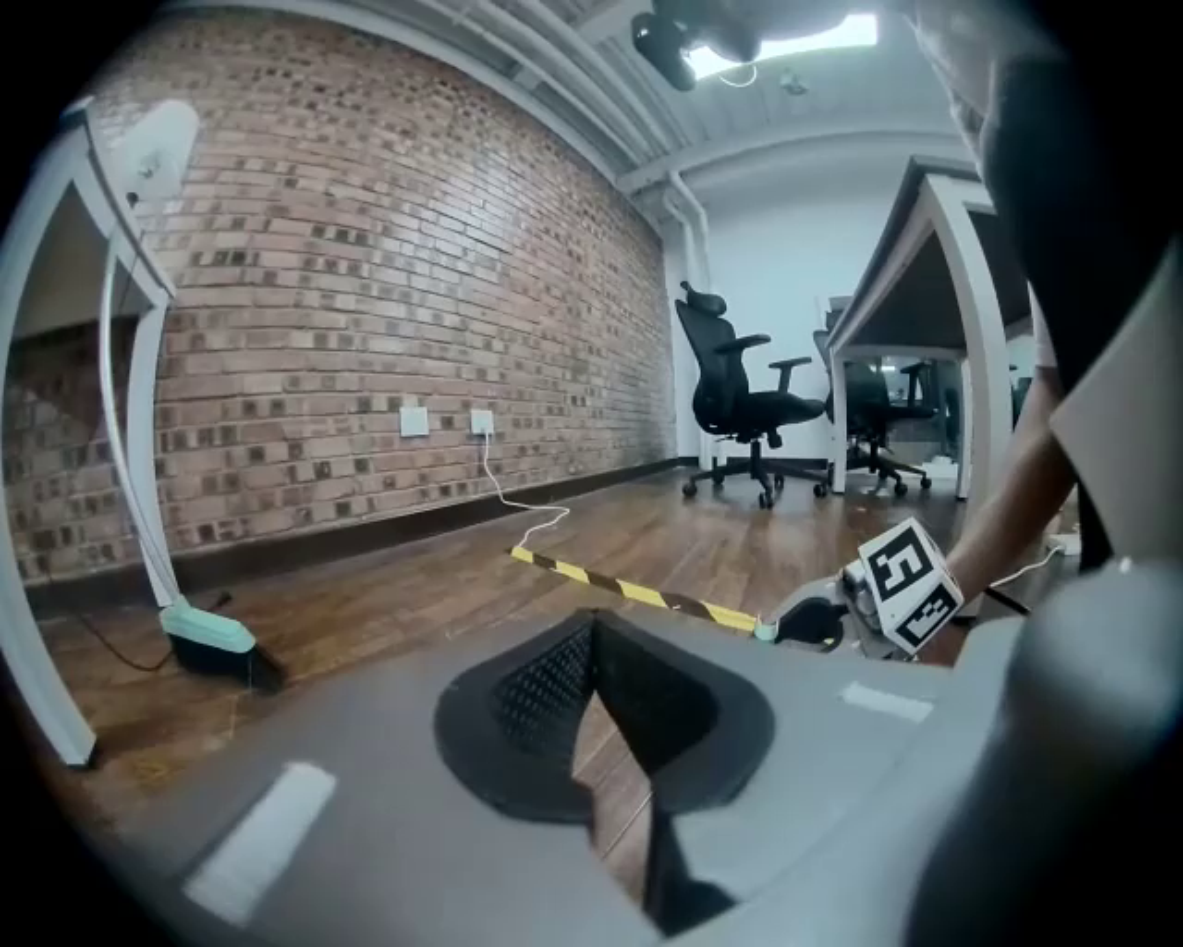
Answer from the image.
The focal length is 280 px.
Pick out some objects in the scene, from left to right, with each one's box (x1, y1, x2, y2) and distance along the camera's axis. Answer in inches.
white wall socket: [399, 407, 429, 437]; 31.2 in
white wall socket: [471, 409, 494, 435]; 39.1 in
yellow black striped tape: [510, 546, 760, 634]; 14.8 in
black office chair: [675, 281, 826, 509]; 47.1 in

